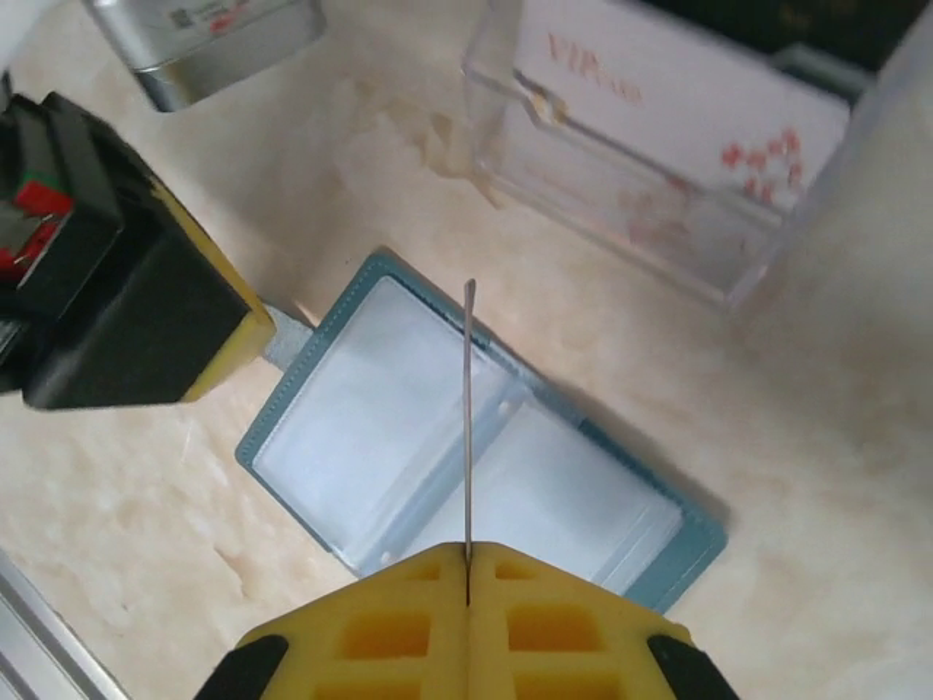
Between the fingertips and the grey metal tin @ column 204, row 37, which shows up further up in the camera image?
In the camera image, the grey metal tin @ column 204, row 37 appears further up.

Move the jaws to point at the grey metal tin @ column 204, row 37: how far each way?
0.053 m left and 0.081 m up in the gripper's frame.

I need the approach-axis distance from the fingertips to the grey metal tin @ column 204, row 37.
0.062 m in the pointing direction.

